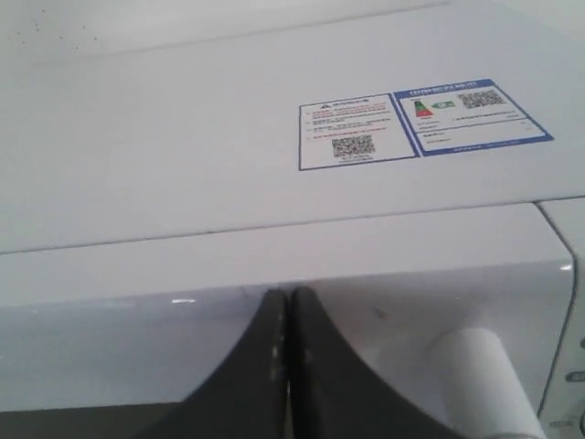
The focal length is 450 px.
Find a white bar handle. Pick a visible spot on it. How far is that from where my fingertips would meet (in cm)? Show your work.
Where the fingertips would meet: at (288, 320), depth ~ 12.0 cm
White bar handle: at (475, 367), depth ~ 11.5 cm
Forward = object depth - fingertip depth = 11.5 - 12.0 = -0.5 cm
Right of the fingertips ~ 4.7 cm
Down from the fingertips ~ 1.0 cm
Distance = sqrt(forward**2 + right**2 + down**2) = sqrt((-0.5)**2 + 4.7**2 + 1.0**2) = 4.8 cm
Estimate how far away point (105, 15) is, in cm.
39.1
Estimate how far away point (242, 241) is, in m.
0.137
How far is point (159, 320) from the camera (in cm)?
12.7
